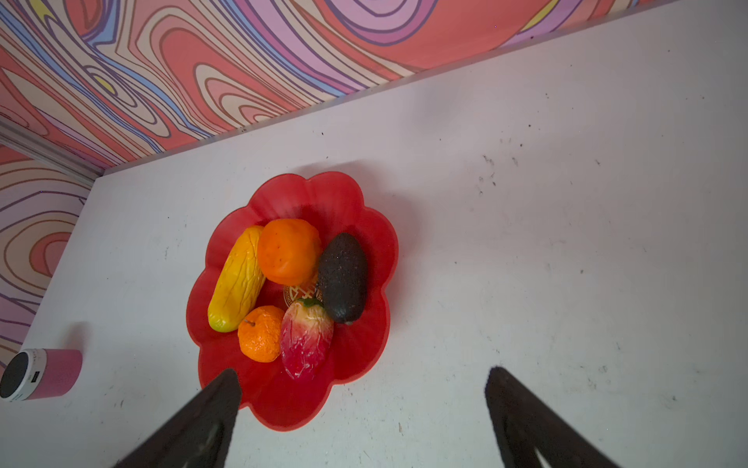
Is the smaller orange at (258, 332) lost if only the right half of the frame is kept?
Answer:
yes
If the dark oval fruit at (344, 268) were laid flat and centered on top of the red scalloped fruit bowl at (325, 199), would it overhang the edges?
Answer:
no
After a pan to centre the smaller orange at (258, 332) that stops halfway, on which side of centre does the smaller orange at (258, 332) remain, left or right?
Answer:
left
